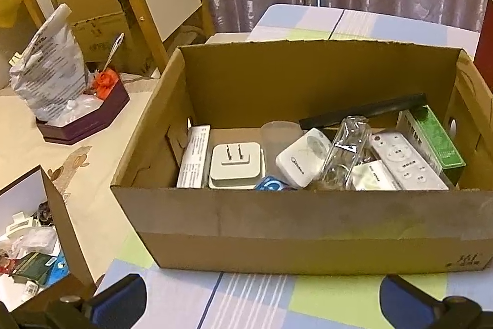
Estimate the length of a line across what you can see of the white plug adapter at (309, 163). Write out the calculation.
Real size ≈ 4.0 cm
Edge pixels: (293, 143), (318, 174)
Apparent size = √((318 - 293)² + (174 - 143)²) = 40 px
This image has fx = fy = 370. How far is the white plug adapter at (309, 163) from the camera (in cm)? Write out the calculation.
Distance from the camera = focal length · real size / apparent size = 370 · 4.0 / 40 = 37.0 cm
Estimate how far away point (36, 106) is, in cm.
91.5
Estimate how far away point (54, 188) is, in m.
0.763
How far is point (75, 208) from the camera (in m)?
0.782
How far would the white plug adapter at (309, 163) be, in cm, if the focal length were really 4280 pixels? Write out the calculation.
Distance from the camera = focal length · real size / apparent size = 4280 · 4.0 / 40 = 428.0 cm
